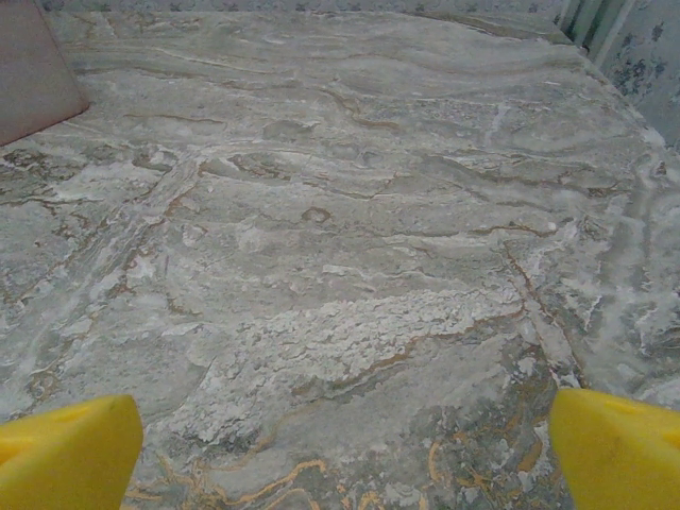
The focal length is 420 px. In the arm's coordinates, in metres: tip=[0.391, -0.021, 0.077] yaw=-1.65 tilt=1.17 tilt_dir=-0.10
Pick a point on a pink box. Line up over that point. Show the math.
Pink box: at (32, 74)
Where the gripper would land: (340, 480)
Error right in the picture ≈ -0.178 m
Error up in the picture ≈ 0.205 m
Picture right, in the arm's axes = (cos(yaw), sin(yaw)) = (cos(-1.65), sin(-1.65)) = (-0.079, -0.997)
Picture up, in the arm's axes = (-sin(yaw), cos(yaw)) = (0.997, -0.079)
Move = error right × picture right + error up × picture up = -0.178 × (-0.079, -0.997) + 0.205 × (0.997, -0.079) = (0.218, 0.161) m
Goal = tip + move = (0.391, -0.021) + (0.218, 0.161) = (0.609, 0.140) m
Length of the move = √(0.218² + 0.161²) = 0.271 m
Lined up to begin with (within 0.02 m)? 0.271 ≥ 0.02, so no
